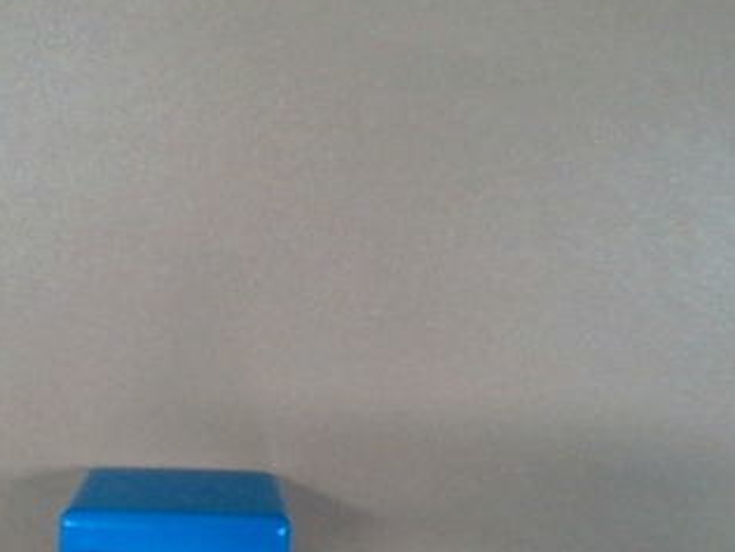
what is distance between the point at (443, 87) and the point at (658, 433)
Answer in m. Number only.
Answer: 0.108
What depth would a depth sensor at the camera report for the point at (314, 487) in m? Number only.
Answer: 0.238
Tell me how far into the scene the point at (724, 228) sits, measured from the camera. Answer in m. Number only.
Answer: 0.256
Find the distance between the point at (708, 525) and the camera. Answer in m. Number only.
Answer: 0.255
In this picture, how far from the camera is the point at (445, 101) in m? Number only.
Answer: 0.244
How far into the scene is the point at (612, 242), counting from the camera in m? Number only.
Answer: 0.251
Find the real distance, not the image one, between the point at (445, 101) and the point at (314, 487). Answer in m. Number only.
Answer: 0.106
